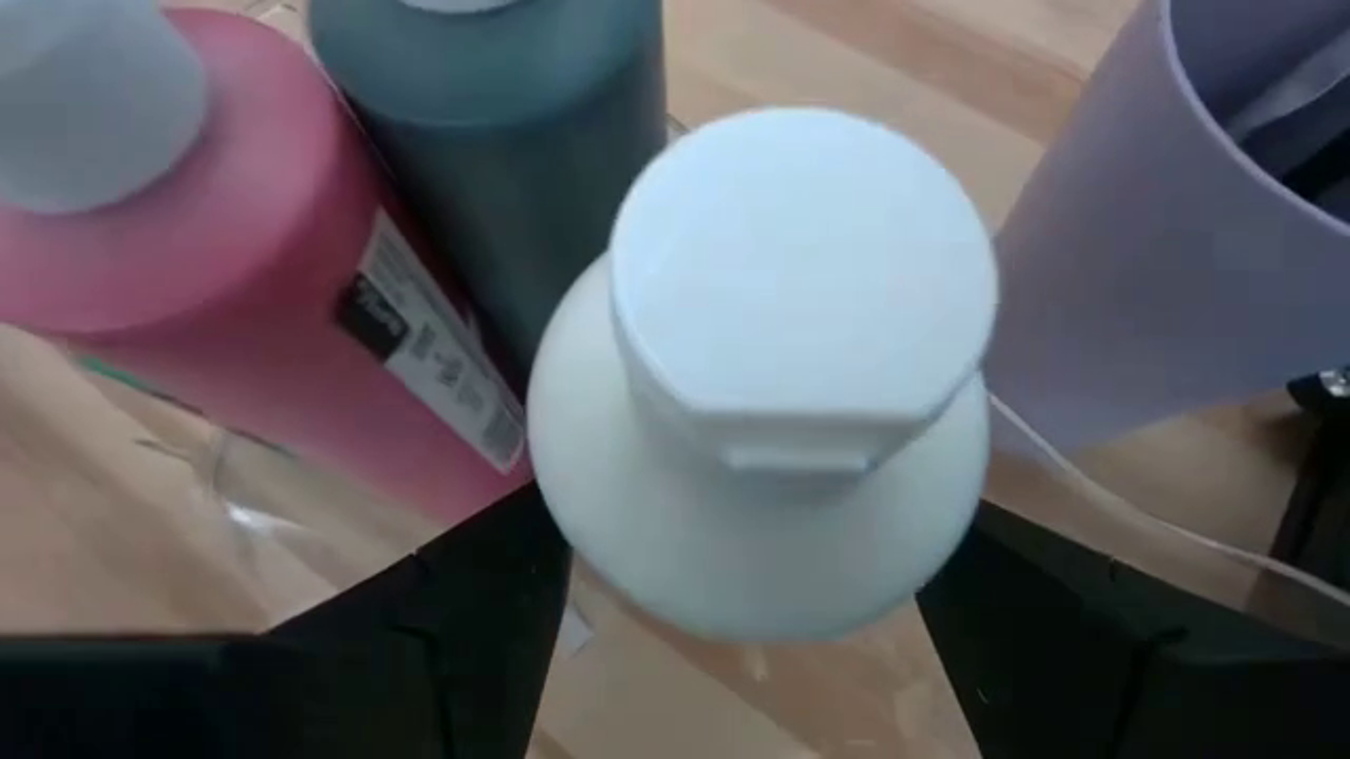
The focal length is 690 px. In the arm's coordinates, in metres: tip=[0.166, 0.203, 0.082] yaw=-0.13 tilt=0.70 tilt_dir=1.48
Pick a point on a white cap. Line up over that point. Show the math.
White cap: pixel (804, 351)
Spot straight below the gripper: (740, 500)
Error right in the image ≈ 0.000 m
Error up in the image ≈ 0.000 m
Image right, in the arm's axes = (cos(yaw), sin(yaw)) = (cos(-0.13), sin(-0.13)) = (0.992, -0.130)
Image up, in the arm's axes = (-sin(yaw), cos(yaw)) = (0.130, 0.992)
Move = error right * image right + error up * image up = 0.000 * (0.992, -0.130) + 0.000 * (0.130, 0.992) = (0.000, 0.000) m
Goal = tip + move = (0.166, 0.203) + (0.000, 0.000) = (0.166, 0.203) m
Length of the move = sqrt(0.000^2 + 0.000^2) = 0.000 m
Lined up to begin with (within 0.02 m)? 0.000 < 0.02, so yes
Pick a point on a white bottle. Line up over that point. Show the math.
White bottle: pixel (762, 410)
Spot straight below the gripper: (740, 500)
Error right in the image ≈ -0.002 m
Error up in the image ≈ -0.004 m
Image right, in the arm's axes = (cos(yaw), sin(yaw)) = (cos(-0.13), sin(-0.13)) = (0.992, -0.130)
Image up, in the arm's axes = (-sin(yaw), cos(yaw)) = (0.130, 0.992)
Move = error right * image right + error up * image up = -0.002 * (0.992, -0.130) + (-0.004) * (0.130, 0.992) = (-0.003, -0.004) m
Goal = tip + move = (0.166, 0.203) + (-0.003, -0.004) = (0.163, 0.199) m
Length of the move = sqrt((-0.003)^2 + (-0.004)^2) = 0.005 m
Lined up to begin with (within 0.02 m)? 0.005 < 0.02, so yes
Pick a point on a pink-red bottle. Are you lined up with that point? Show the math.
Pink-red bottle: pixel (214, 262)
Spot straight below the gripper: (740, 500)
Error right in the image ≈ -0.064 m
Error up in the image ≈ 0.021 m
Image right, in the arm's axes = (cos(yaw), sin(yaw)) = (cos(-0.13), sin(-0.13)) = (0.992, -0.130)
Image up, in the arm's axes = (-sin(yaw), cos(yaw)) = (0.130, 0.992)
Move = error right * image right + error up * image up = -0.064 * (0.992, -0.130) + 0.021 * (0.130, 0.992) = (-0.061, 0.029) m
Goal = tip + move = (0.166, 0.203) + (-0.061, 0.029) = (0.105, 0.232) m
Length of the move = sqrt((-0.061)^2 + 0.029^2) = 0.068 m
Lined up (within 0.02 m)? 0.068 >= 0.02, so no
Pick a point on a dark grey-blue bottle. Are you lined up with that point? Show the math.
Dark grey-blue bottle: pixel (503, 91)
Spot straight below the gripper: (740, 500)
Error right in the image ≈ -0.032 m
Error up in the image ≈ 0.045 m
Image right, in the arm's axes = (cos(yaw), sin(yaw)) = (cos(-0.13), sin(-0.13)) = (0.992, -0.130)
Image up, in the arm's axes = (-sin(yaw), cos(yaw)) = (0.130, 0.992)
Move = error right * image right + error up * image up = -0.032 * (0.992, -0.130) + 0.045 * (0.130, 0.992) = (-0.026, 0.049) m
Goal = tip + move = (0.166, 0.203) + (-0.026, 0.049) = (0.140, 0.252) m
Length of the move = sqrt((-0.026)^2 + 0.049^2) = 0.055 m
Lined up (within 0.02 m)? 0.055 >= 0.02, so no
